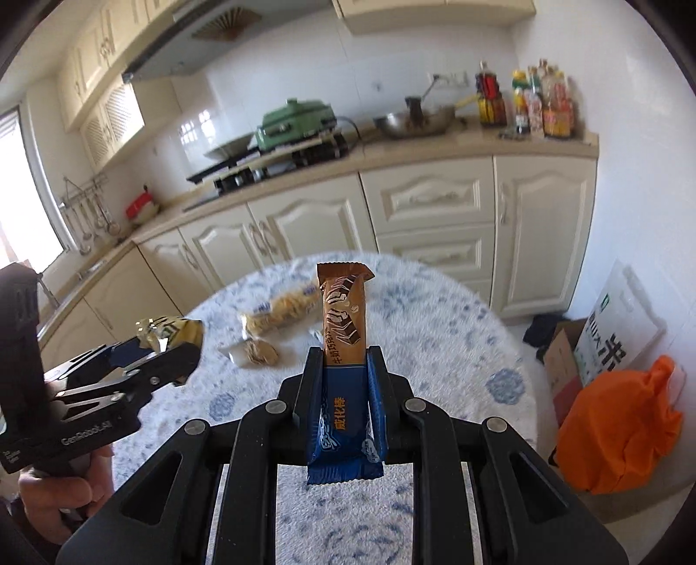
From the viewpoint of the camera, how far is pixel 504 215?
70.0cm

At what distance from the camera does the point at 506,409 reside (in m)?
0.184

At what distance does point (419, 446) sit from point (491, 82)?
1.168m

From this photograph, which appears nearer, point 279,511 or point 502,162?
point 279,511

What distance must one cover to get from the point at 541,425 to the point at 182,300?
1.736m

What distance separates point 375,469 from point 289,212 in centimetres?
83.6

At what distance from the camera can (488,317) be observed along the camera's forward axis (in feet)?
0.883

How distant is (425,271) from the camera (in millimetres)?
364

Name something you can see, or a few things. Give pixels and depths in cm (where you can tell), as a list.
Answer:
- cardboard box (561, 356): 67.0 cm
- orange bag (617, 421)
- white sack (617, 330)

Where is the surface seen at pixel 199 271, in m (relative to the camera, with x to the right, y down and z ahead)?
(-0.646, -0.067, 1.106)

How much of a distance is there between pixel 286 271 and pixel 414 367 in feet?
0.975

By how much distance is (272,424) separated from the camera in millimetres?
69

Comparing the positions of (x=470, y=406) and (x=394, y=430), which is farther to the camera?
(x=470, y=406)

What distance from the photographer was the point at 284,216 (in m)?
0.854

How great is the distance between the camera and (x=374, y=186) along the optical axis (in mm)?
737

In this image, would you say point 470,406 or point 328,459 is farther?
point 470,406

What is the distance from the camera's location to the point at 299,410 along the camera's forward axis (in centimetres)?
7.7

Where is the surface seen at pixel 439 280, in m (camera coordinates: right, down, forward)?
(0.128, -0.007, 0.340)
